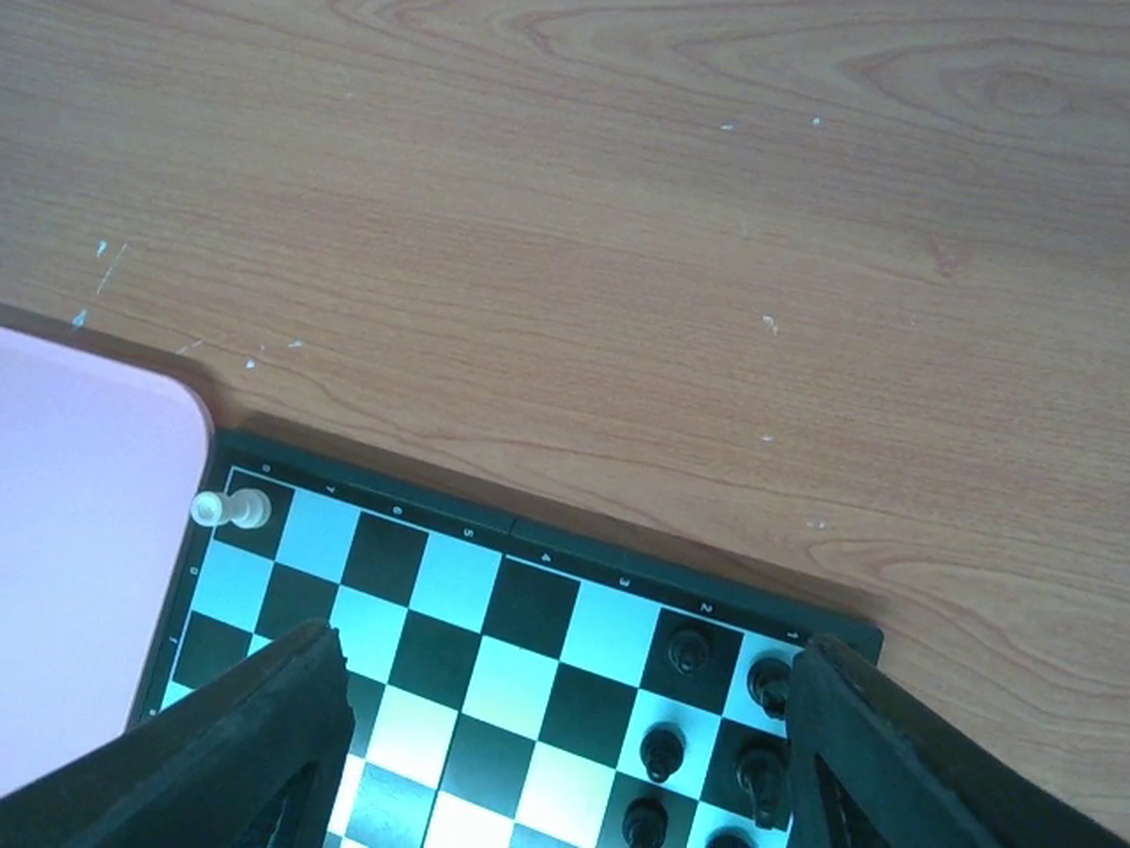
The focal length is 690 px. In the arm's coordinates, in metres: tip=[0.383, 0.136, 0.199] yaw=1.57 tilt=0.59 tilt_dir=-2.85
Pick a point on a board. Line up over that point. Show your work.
Board: at (507, 640)
Going straight down, the gripper lands at: (659, 561)
Error right in the image ≈ -0.059 m
Error up in the image ≈ -0.032 m
Image right, in the arm's axes = (cos(yaw), sin(yaw)) = (cos(1.57), sin(1.57)) = (0.001, 1.000)
Image up, in the arm's axes = (-sin(yaw), cos(yaw)) = (-1.000, 0.001)
Move = error right × image right + error up × image up = -0.059 × (0.001, 1.000) + (-0.032) × (-1.000, 0.001) = (0.032, -0.059) m
Target = tip + move = (0.383, 0.136) + (0.032, -0.059) = (0.415, 0.077) m
Distance to move = √(0.032² + (-0.059)²) = 0.067 m
Already lined up (within 0.02 m)? 0.067 ≥ 0.02, so no
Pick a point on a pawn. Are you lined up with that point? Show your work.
Pawn: at (244, 507)
Going straight down, the gripper lands at: (659, 561)
Error right in the image ≈ -0.168 m
Error up in the image ≈ 0.018 m
Image right, in the arm's axes = (cos(yaw), sin(yaw)) = (cos(1.57), sin(1.57)) = (0.001, 1.000)
Image up, in the arm's axes = (-sin(yaw), cos(yaw)) = (-1.000, 0.001)
Move = error right × image right + error up × image up = -0.168 × (0.001, 1.000) + 0.018 × (-1.000, 0.001) = (-0.018, -0.168) m
Target = tip + move = (0.383, 0.136) + (-0.018, -0.168) = (0.365, -0.032) m
Distance to move = √((-0.018)² + (-0.168)²) = 0.169 m
Lined up (within 0.02 m)? 0.169 ≥ 0.02, so no
